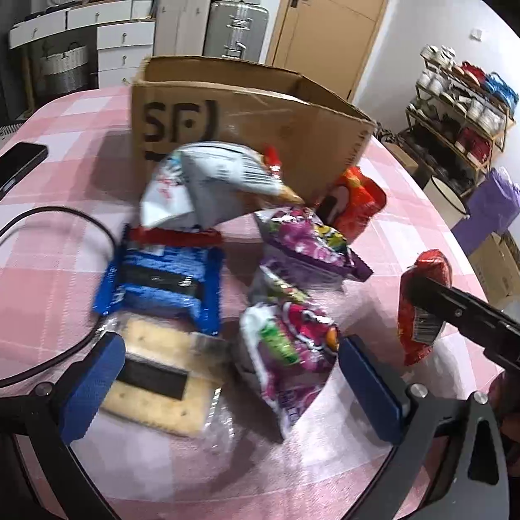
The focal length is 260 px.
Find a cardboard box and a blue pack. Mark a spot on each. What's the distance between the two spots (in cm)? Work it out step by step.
Cardboard box: at (184, 98), depth ≈ 14.0 cm
Blue pack: at (163, 281), depth ≈ 14.3 cm
Offset across the image ≈ 11.6 cm
Depth offset = 14.3 - 14.0 = 0.3 cm
Straight-line distance = √(offset across the image² + depth offset²) = √(11.6² + 0.3²) = 11.6 cm
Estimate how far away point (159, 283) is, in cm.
14.1
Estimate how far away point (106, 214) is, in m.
0.20
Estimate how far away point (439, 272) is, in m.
0.13
